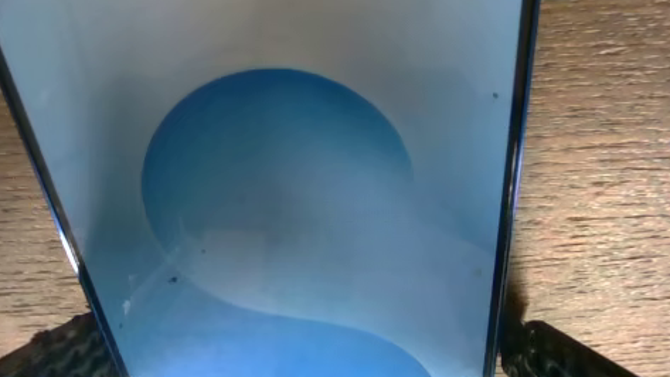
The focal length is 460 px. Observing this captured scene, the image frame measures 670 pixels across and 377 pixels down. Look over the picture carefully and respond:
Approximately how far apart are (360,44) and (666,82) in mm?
53

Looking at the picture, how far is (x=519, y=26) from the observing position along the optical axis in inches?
2.71

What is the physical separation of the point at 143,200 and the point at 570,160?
75mm

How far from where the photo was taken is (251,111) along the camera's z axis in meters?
0.071

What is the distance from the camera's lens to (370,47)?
0.068 m

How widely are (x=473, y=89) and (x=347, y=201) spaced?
0.027 meters

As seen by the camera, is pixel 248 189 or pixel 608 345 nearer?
pixel 248 189

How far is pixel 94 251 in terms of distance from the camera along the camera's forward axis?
0.082 metres

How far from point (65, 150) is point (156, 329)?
0.037 m

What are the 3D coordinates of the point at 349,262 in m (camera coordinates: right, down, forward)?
(0.002, 0.013, 0.083)

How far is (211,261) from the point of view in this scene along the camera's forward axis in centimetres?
8.1

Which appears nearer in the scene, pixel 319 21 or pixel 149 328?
pixel 319 21

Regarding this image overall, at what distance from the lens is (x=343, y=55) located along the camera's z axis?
0.225 feet

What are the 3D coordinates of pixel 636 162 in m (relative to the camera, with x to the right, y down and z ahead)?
(0.055, -0.005, 0.084)

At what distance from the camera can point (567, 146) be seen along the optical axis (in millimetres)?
82

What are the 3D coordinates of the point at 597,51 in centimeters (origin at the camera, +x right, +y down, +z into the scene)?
(4.2, -2.2, 7.5)

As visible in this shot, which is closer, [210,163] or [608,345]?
[210,163]

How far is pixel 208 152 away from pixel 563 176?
6.3 cm

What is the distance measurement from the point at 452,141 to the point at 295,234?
0.031m

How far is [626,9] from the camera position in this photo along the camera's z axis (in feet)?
0.235

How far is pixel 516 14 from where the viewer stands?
6.8cm
